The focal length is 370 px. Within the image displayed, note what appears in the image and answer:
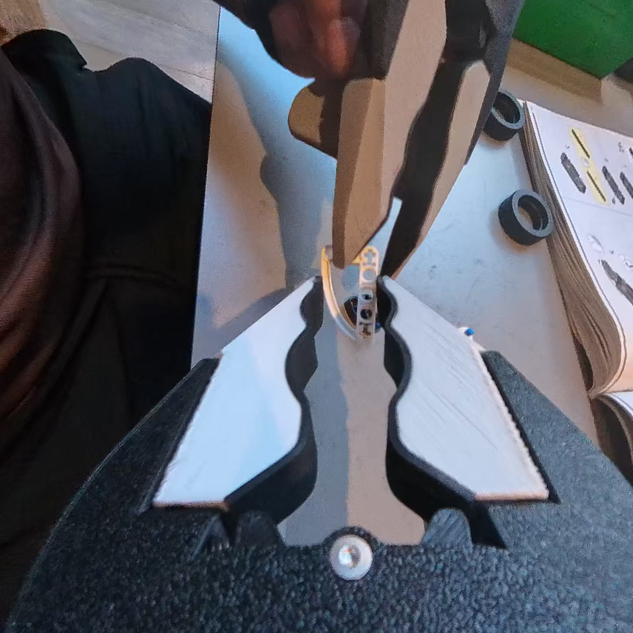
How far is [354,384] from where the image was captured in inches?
8.00

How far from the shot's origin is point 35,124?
22.0 cm

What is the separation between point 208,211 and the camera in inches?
8.19

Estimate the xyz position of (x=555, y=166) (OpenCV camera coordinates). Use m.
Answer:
(0.204, -0.126, 0.293)

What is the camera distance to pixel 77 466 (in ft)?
0.758

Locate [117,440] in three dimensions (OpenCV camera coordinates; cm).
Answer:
(-12.1, 7.7, 24.5)

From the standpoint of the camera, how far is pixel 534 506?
59mm

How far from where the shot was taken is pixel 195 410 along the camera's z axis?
83 mm

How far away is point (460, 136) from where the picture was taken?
15.8 cm

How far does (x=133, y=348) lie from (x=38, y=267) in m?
0.083

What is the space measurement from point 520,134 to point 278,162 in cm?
23.1

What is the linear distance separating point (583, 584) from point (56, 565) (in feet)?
0.249

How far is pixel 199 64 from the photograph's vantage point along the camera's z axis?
1091 millimetres

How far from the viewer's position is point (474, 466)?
0.066 metres

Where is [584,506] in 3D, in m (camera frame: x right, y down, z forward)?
(0.045, 0.032, 0.057)
